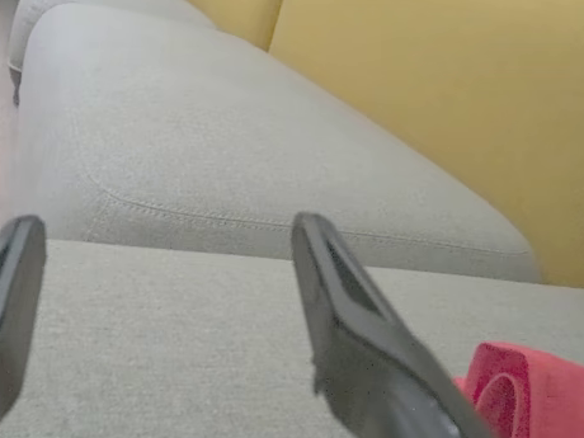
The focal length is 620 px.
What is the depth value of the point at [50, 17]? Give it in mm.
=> Close to 1288 mm.
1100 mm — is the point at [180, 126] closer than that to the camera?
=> Yep.
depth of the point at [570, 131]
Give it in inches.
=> 32.5 in.
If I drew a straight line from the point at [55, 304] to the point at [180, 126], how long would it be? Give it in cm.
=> About 41.5 cm.
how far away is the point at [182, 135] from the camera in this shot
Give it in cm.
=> Its depth is about 66.4 cm.
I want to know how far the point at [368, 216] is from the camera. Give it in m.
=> Its depth is about 0.666 m.
